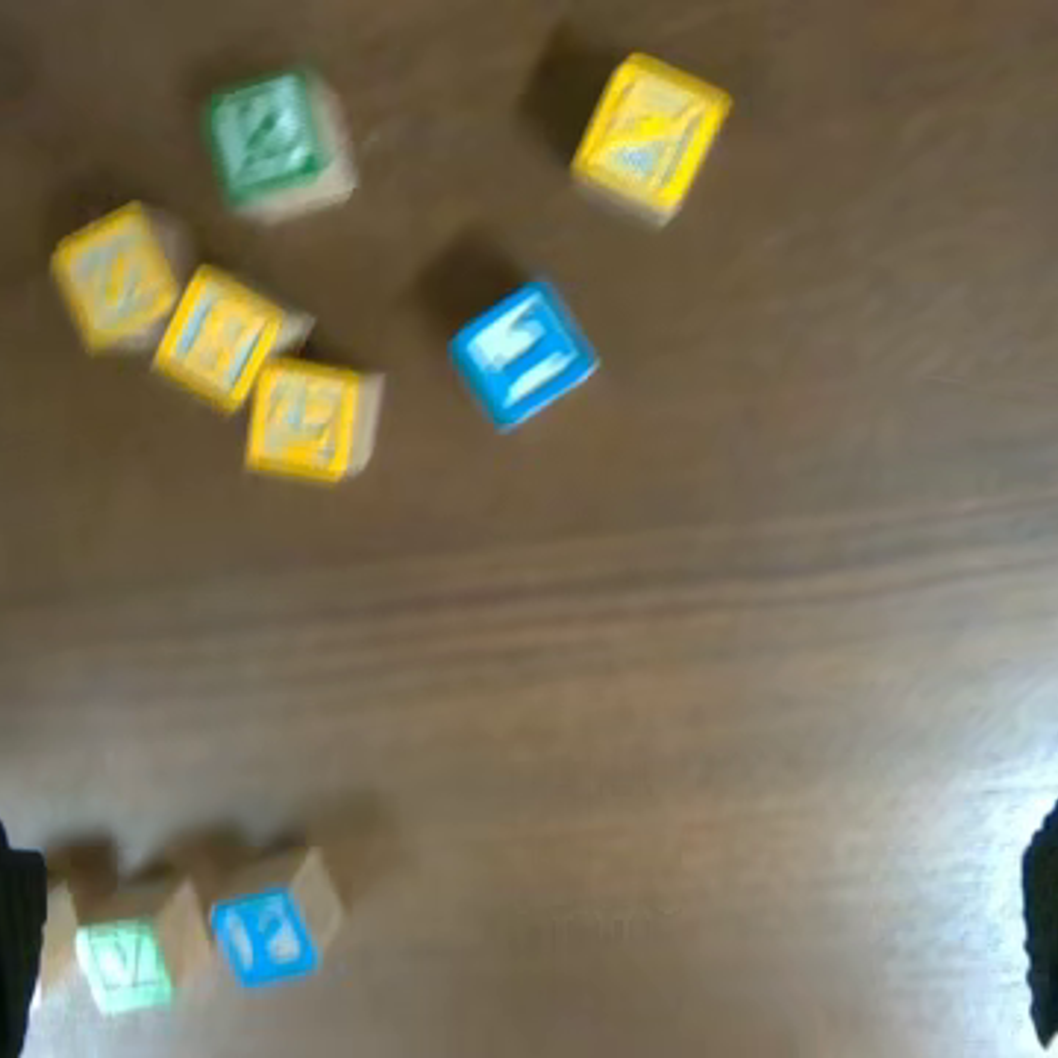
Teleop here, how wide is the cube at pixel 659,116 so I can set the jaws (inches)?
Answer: About 1.2 inches
